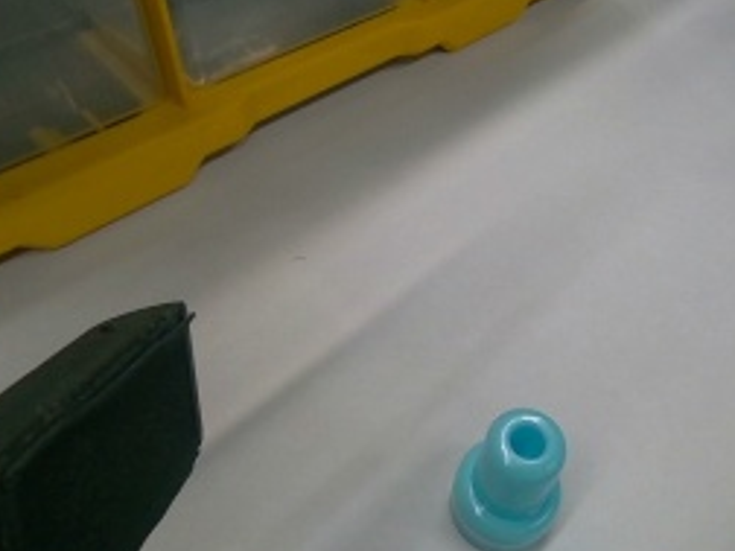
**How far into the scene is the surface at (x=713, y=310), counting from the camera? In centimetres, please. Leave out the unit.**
20.1

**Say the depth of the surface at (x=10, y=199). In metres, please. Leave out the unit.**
0.195

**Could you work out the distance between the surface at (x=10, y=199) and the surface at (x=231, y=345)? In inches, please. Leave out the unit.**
3.0

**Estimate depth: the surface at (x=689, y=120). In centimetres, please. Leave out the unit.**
26.8

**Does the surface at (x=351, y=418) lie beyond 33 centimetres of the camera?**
no

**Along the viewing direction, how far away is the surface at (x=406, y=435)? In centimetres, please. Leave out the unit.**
17.3

